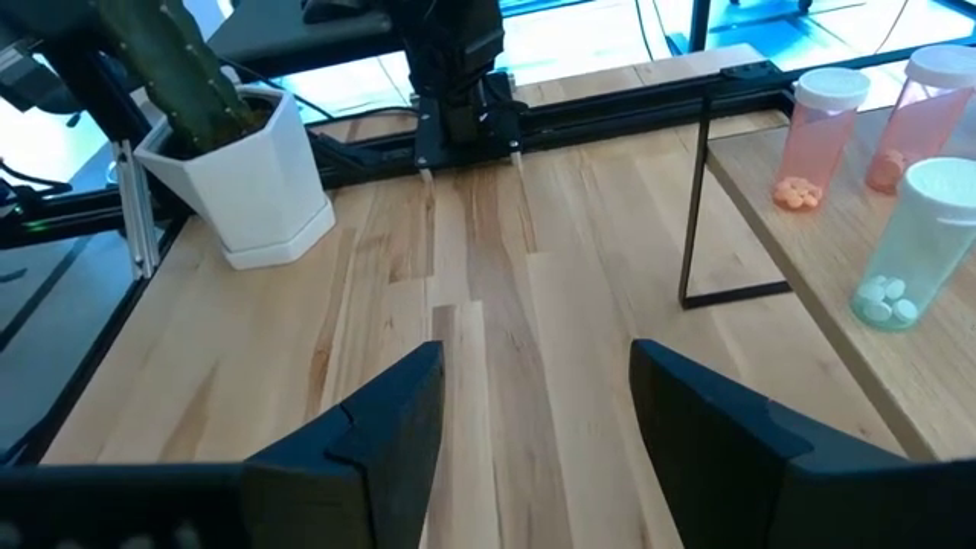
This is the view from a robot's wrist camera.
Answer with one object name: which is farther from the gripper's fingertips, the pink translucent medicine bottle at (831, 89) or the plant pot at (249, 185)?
the plant pot

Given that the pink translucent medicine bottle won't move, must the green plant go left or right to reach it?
right

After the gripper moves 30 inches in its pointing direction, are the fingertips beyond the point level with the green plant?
yes

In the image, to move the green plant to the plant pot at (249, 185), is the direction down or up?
down

